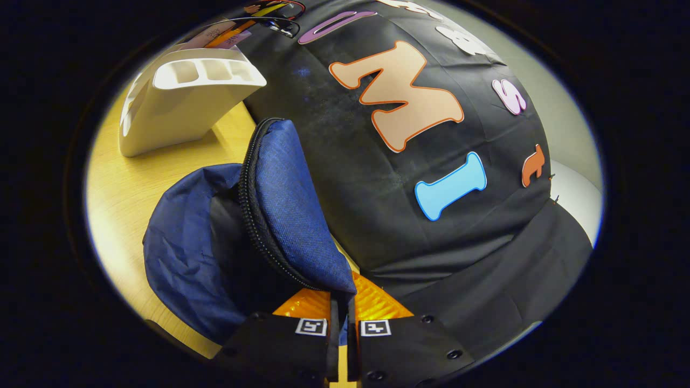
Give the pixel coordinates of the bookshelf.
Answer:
[184, 102]

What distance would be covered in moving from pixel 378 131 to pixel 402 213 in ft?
1.037

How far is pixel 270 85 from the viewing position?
456 mm

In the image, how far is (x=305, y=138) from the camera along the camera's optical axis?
1.736 ft

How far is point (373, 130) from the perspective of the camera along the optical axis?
0.485 m

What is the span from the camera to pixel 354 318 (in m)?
0.071

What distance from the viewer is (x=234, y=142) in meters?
0.375

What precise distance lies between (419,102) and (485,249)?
823 mm

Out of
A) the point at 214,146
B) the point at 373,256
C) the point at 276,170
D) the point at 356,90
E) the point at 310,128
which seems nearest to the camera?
the point at 276,170

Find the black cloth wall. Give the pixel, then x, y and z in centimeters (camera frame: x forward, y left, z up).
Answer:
(431, 242), at (61.5, -34.0, -19.7)

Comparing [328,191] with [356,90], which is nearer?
[356,90]

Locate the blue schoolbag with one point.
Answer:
[184, 253]

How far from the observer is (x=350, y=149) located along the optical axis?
520mm

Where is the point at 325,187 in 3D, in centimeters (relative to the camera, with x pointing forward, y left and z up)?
(58.2, 7.1, 4.2)

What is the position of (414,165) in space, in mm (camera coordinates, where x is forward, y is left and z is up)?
(509, -216, 120)

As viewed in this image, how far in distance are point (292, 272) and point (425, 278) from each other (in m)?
0.818

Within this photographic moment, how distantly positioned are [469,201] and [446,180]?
15.6 cm

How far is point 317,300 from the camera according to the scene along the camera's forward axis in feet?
0.298

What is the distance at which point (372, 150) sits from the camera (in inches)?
20.15

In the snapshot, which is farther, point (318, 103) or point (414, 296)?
point (414, 296)
